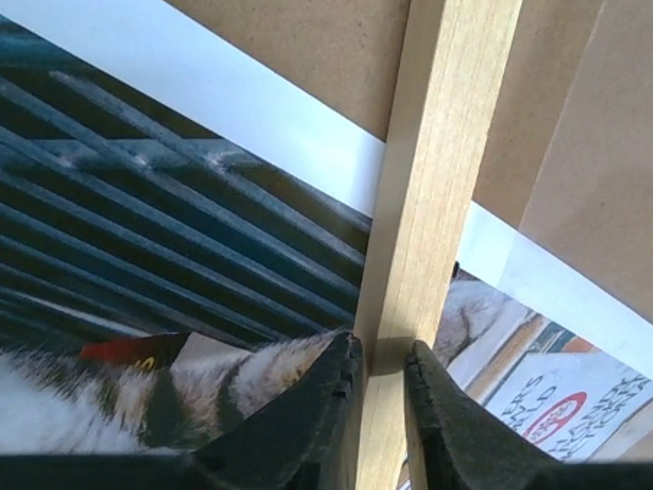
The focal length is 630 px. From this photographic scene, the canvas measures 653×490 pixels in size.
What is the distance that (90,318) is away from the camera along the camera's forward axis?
138mm

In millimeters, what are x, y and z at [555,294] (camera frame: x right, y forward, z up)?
(65, 171, -14)

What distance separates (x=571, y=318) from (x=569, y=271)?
0.061ft

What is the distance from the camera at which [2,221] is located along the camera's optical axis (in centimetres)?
12.3

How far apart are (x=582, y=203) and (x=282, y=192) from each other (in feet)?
0.258

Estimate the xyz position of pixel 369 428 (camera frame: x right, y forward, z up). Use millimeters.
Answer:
(11, 157, -47)

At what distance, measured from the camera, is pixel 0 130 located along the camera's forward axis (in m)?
0.115

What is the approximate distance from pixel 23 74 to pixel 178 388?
7.7cm

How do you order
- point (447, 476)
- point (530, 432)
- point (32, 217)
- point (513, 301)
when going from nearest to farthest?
point (447, 476) < point (32, 217) < point (513, 301) < point (530, 432)

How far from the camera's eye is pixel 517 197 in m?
0.151

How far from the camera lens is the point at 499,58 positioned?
0.393 feet

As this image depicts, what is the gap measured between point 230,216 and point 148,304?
0.027 m

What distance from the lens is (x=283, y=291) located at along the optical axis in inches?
5.78

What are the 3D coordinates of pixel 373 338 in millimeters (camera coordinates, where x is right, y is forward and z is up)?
(11, 145, -22)

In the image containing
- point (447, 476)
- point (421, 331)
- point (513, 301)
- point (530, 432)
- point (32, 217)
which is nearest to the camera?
point (447, 476)

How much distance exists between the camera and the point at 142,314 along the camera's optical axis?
5.54 inches

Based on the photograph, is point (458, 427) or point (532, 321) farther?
point (532, 321)

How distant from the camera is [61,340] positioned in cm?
13.9

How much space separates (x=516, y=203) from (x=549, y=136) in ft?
0.058

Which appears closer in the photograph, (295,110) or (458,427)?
(458,427)

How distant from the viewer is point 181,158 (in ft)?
0.412

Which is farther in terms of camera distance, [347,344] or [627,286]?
[627,286]
